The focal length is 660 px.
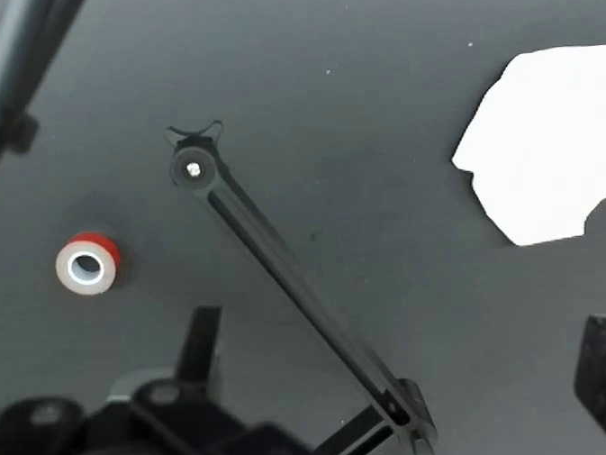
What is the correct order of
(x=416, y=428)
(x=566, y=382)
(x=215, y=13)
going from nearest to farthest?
(x=416, y=428) < (x=215, y=13) < (x=566, y=382)

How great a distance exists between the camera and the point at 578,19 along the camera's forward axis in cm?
57.4

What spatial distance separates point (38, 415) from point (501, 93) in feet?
1.80

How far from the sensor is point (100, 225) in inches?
23.32

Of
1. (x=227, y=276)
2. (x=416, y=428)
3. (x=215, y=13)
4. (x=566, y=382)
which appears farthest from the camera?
(x=566, y=382)

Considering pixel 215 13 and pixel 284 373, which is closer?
pixel 215 13

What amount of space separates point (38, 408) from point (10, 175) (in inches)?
20.39

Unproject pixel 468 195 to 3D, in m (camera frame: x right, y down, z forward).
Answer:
(0.152, -0.029, 0.616)

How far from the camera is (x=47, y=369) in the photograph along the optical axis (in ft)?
2.08

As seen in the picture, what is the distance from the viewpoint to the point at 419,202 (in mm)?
614

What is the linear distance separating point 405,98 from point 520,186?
13.8cm

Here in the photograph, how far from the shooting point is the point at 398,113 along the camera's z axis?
58.5cm

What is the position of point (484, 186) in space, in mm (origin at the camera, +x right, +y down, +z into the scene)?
(166, -37, 614)

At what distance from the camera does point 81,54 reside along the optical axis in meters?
0.55

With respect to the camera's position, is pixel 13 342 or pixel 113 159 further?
pixel 13 342

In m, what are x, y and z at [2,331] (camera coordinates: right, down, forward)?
(-0.287, 0.099, 0.617)

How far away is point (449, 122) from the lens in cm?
59.2

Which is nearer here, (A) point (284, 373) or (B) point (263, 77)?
(B) point (263, 77)

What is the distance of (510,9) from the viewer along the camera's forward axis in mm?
566

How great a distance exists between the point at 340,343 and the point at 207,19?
30.0cm

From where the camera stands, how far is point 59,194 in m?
0.58

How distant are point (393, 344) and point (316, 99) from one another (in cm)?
25.6

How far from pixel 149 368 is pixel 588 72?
1.597 feet
